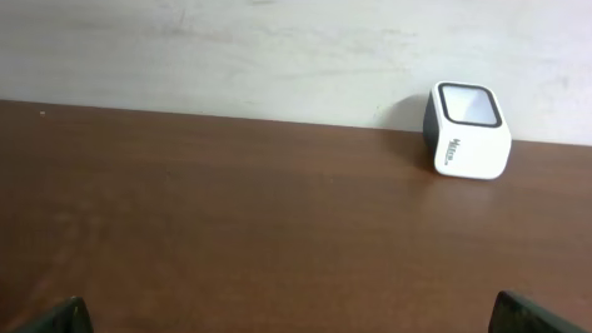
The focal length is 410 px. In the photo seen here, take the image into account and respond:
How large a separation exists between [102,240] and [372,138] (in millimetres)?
388

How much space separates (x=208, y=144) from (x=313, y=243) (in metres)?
0.231

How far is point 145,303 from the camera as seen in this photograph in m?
0.306

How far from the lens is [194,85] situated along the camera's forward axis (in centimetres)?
61.1

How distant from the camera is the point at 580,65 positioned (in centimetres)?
58.5

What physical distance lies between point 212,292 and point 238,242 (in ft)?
0.212

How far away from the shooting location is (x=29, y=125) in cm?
54.8

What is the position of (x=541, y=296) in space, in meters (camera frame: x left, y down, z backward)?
(-0.211, 0.112, -0.347)

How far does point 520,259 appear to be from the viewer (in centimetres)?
38.6

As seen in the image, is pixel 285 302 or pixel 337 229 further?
pixel 337 229

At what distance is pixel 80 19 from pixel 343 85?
1.258ft

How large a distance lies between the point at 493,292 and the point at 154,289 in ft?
0.930

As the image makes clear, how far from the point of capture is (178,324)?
0.955 ft

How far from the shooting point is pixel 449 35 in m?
0.568

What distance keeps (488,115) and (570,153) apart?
19.5 centimetres

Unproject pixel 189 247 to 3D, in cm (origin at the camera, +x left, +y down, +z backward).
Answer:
(9.6, 7.3, -36.4)

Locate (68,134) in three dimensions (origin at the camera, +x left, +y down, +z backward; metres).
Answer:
(0.302, -0.042, -0.536)

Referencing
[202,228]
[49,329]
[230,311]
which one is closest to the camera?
[49,329]

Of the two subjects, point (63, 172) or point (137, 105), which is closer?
point (63, 172)

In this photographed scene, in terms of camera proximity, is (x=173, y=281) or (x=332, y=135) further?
(x=332, y=135)

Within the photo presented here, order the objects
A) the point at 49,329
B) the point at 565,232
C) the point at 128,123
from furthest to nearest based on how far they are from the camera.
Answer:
the point at 128,123
the point at 565,232
the point at 49,329

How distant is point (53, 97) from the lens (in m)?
0.622

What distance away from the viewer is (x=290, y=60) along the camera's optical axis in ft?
1.933
